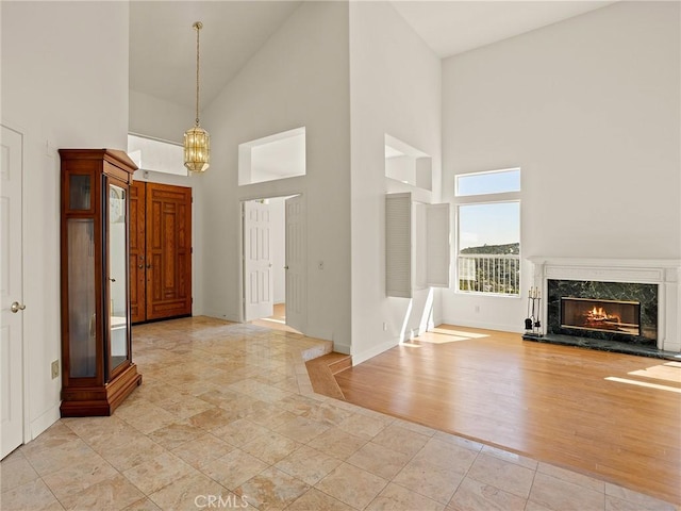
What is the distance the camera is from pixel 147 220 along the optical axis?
6289 mm

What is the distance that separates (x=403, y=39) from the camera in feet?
20.0

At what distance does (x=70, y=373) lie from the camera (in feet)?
9.55

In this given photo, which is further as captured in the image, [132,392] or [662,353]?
[662,353]

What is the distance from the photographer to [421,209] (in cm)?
610

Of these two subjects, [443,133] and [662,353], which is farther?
[443,133]

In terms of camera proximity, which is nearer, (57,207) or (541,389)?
(57,207)

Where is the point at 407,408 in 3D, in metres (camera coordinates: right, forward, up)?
(0.63, 3.66, -1.44)

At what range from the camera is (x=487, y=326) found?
6.92m

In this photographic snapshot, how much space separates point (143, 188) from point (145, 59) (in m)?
1.91

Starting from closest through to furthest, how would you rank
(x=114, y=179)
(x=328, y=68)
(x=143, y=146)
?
(x=114, y=179)
(x=328, y=68)
(x=143, y=146)

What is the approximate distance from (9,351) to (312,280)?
3.37 m

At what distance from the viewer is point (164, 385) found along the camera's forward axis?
3.52 metres

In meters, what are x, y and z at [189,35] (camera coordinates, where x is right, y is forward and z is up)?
(-2.10, 5.39, 3.06)

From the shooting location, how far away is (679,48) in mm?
5367

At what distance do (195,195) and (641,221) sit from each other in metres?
7.07

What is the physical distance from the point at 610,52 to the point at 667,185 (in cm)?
217

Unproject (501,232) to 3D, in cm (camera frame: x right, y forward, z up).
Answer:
(283, 680, 40)

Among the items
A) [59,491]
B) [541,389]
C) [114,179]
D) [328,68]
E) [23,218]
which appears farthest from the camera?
[328,68]

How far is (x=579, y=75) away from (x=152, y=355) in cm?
728

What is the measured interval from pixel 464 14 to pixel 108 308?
628 cm

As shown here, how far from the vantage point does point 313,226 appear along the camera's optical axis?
5281 millimetres

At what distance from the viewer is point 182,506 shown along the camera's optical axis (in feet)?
6.32
